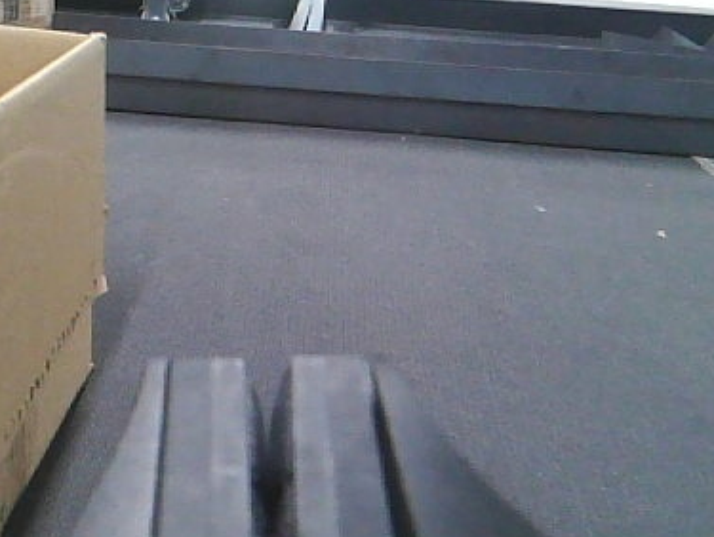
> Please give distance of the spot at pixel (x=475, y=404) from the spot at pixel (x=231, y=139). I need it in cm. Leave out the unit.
44.6
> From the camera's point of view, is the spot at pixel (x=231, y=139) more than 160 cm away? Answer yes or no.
No
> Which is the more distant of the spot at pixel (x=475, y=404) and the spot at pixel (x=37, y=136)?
spot at pixel (x=475, y=404)
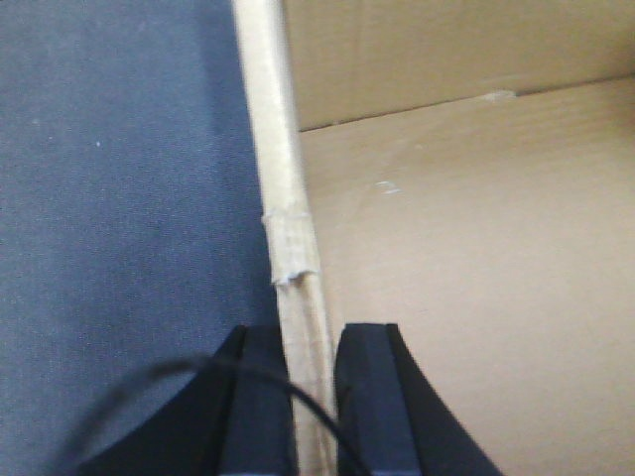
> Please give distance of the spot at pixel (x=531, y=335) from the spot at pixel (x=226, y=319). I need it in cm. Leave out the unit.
18.4
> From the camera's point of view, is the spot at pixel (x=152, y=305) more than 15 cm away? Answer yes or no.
Yes
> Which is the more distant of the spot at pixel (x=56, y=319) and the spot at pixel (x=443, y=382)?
spot at pixel (x=56, y=319)
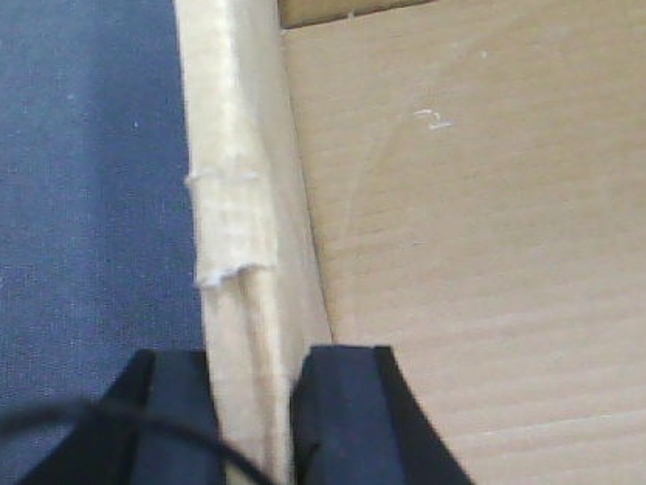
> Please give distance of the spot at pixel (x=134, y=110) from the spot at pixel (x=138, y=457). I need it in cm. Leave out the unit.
40.8
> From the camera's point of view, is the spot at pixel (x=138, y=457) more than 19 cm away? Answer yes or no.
No
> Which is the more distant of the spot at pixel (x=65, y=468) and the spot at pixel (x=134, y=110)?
spot at pixel (x=134, y=110)
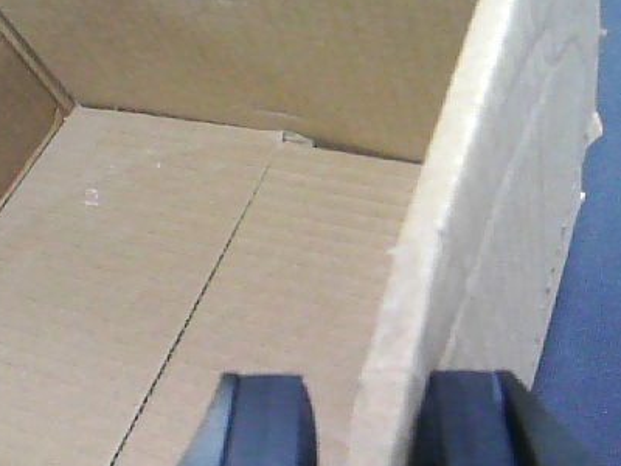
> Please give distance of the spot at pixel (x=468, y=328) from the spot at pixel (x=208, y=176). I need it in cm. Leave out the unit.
28.9
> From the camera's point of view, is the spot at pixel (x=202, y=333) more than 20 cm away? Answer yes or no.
Yes
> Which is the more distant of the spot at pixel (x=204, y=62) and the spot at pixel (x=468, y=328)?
spot at pixel (x=204, y=62)
